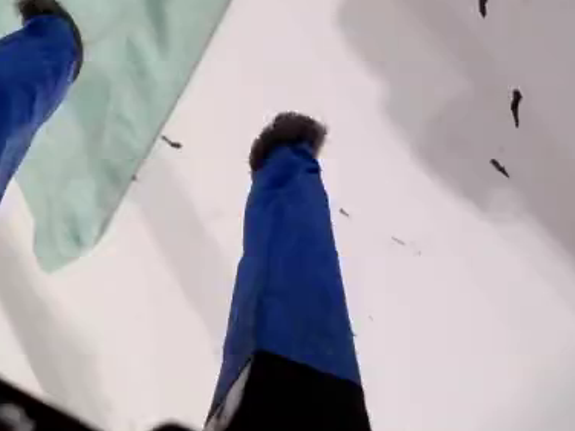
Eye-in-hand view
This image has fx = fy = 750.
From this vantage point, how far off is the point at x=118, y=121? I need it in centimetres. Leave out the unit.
30.6

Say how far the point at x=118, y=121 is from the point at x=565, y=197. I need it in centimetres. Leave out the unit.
18.1

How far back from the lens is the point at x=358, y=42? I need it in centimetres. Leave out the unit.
22.7

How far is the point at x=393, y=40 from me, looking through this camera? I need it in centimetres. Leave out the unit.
21.9

